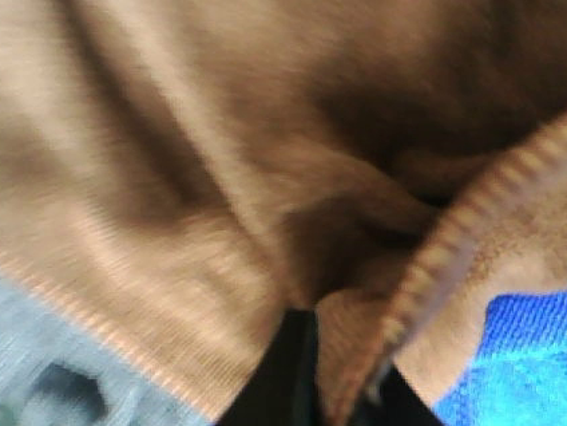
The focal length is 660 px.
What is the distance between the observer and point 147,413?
21.0 cm

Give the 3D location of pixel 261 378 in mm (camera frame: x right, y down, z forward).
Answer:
(-3, 23, 93)

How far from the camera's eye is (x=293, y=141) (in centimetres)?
13.7

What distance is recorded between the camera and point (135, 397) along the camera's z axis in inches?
8.13

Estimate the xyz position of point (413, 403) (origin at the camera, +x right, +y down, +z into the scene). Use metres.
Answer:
(0.017, 0.024, 0.086)

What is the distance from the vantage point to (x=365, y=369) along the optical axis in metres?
0.09

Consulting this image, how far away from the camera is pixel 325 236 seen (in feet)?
0.45

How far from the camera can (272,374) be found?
0.307 ft

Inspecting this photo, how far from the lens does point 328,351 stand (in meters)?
0.10

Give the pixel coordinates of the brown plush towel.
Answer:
(190, 95)

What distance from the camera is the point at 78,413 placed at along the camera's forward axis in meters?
0.22
